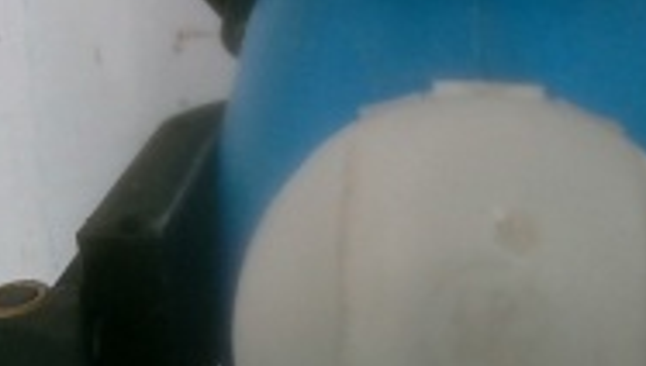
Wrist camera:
Q: checking depth order, the cap seen at column 485, row 302 or point column 67, row 5 nearer the camera?
[A] the cap seen at column 485, row 302
[B] point column 67, row 5
A: A
Q: Depth of point column 285, row 277 from the viewer?
[A] 4.2cm
[B] 9.7cm
[C] 6.4cm
A: C
Q: point column 164, row 84 further from lens than point column 319, row 32
[A] Yes
[B] No
A: A
Q: closest to cam between point column 592, row 201 and point column 15, row 267?
[A] point column 15, row 267
[B] point column 592, row 201
A: B
Q: Give me the depth of point column 471, row 39.
[A] 4.6cm
[B] 3.2cm
[C] 6.7cm
[D] 2.2cm
A: C
Q: Give me the direct distance from the cap seen at column 485, row 302 to point column 592, row 201. (in centimetres)
A: 1.2cm
